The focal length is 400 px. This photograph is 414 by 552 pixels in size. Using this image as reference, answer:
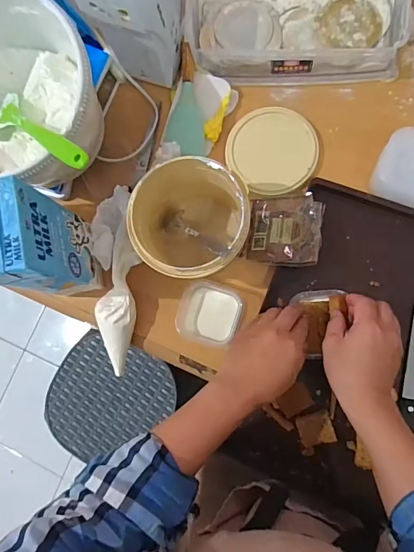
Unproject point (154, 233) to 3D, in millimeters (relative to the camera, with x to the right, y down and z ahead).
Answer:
(-68, -55, 509)

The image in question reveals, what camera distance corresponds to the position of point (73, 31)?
0.40 meters

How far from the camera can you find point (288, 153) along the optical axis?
0.54 m

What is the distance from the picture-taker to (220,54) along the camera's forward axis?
0.53m

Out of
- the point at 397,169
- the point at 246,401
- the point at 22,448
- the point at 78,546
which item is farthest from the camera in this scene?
the point at 22,448

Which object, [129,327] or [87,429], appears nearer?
[129,327]

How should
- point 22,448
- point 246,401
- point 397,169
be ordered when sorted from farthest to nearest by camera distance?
point 22,448 → point 397,169 → point 246,401

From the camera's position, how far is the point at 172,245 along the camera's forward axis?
0.55 m

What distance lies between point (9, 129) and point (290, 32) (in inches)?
15.53

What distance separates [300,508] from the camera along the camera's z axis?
0.45 metres

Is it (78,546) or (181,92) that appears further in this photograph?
(181,92)

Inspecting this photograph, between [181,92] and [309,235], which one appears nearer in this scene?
[309,235]

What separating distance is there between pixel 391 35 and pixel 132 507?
622 millimetres

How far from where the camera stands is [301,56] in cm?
51.2

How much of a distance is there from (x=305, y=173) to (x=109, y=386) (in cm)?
58.2

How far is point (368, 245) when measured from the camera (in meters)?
0.51

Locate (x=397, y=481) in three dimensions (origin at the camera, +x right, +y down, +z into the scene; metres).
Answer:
(0.167, 0.180, 0.346)

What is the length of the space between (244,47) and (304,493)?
58.0cm

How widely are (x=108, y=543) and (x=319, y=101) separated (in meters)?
0.56

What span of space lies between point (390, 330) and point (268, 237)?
7.63 inches

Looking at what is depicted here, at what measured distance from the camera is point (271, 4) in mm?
542

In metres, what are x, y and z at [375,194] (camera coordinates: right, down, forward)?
(0.222, -0.107, 0.518)

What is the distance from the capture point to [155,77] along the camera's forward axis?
55.7cm
